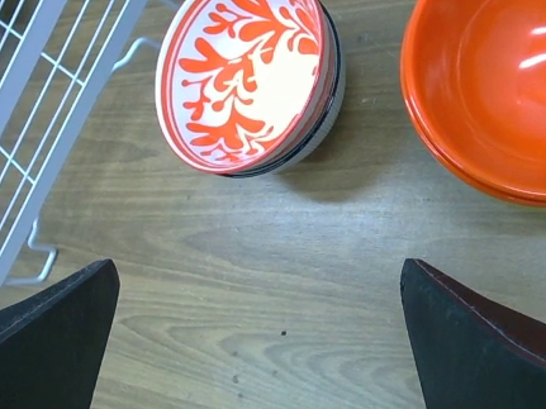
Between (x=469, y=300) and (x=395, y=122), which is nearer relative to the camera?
(x=469, y=300)

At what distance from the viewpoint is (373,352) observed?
0.283 m

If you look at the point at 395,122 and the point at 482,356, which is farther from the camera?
the point at 395,122

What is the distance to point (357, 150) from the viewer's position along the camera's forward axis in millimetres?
303

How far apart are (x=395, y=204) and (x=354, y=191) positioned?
0.088ft

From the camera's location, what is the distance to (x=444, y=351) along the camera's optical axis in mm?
110

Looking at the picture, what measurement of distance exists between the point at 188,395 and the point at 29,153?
26.6 centimetres

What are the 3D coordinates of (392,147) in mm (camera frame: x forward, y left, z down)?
(293, -70, -34)

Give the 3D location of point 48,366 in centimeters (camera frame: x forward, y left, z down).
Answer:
(10.5, 4.8, 3.5)

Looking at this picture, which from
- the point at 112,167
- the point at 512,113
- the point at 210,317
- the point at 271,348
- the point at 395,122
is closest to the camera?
the point at 512,113

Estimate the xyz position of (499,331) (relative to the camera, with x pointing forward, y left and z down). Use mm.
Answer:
(89, -41, 23)

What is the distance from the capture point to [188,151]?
281 millimetres

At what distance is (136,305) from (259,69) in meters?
0.196

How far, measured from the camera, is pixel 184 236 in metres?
0.358

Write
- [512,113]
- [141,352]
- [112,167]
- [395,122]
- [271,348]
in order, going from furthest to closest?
[112,167] > [141,352] > [271,348] > [395,122] > [512,113]

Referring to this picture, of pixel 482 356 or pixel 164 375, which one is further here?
pixel 164 375

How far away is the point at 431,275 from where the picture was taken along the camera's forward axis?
0.124m

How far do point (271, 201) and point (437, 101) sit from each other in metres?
0.152

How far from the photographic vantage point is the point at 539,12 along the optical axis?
0.645ft

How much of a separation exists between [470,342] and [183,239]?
0.283 meters

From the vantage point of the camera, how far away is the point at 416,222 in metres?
0.280

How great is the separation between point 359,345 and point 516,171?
0.479 ft

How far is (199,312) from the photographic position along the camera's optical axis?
0.344 m
